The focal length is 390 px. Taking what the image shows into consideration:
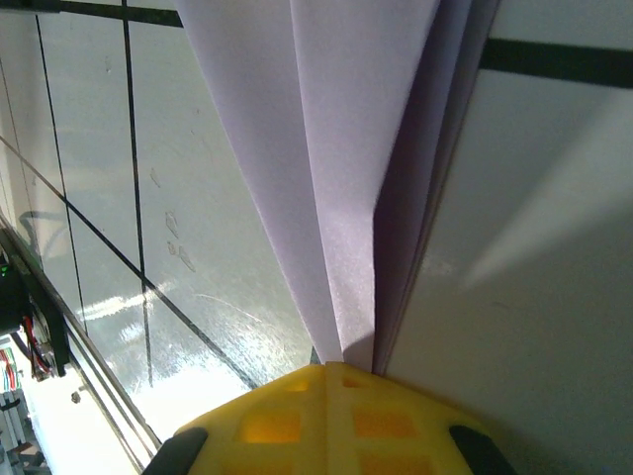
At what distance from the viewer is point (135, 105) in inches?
5.30

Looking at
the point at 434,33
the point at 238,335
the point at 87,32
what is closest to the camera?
the point at 434,33

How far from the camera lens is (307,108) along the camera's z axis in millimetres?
77

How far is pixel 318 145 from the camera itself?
0.254 feet

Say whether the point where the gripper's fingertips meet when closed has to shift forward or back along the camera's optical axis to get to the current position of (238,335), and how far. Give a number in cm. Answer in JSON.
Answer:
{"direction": "forward", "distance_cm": 3.0}

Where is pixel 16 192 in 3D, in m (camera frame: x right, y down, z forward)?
(-0.256, -0.042, 0.330)

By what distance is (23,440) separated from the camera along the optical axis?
1180mm

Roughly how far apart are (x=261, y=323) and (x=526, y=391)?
70 millimetres

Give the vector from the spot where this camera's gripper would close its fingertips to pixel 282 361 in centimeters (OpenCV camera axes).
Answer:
(-1.2, -0.1, 1.7)

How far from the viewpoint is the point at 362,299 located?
8.0 centimetres

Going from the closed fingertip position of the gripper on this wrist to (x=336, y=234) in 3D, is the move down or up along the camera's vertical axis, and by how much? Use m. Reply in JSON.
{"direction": "up", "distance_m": 0.036}

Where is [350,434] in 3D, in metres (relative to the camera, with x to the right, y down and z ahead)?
(0.006, 0.031, 0.062)

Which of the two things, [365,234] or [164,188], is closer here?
[365,234]

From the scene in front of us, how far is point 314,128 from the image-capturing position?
0.253ft

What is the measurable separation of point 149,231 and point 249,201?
6.9 centimetres

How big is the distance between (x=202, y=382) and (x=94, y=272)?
0.371ft

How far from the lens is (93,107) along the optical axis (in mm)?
163

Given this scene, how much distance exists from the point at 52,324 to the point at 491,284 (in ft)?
1.187

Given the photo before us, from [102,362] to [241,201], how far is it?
0.216 m

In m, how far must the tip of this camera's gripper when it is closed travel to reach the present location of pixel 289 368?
0.018

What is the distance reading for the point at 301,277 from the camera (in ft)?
0.306

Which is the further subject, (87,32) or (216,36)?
(87,32)

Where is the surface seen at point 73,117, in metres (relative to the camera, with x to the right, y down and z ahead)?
(-0.115, -0.059, 0.183)

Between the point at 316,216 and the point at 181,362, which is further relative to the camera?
the point at 181,362

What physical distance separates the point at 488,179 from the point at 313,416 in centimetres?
4.8

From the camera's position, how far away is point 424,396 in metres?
0.078

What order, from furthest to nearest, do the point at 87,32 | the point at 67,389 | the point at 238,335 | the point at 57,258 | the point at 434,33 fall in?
1. the point at 67,389
2. the point at 57,258
3. the point at 87,32
4. the point at 238,335
5. the point at 434,33
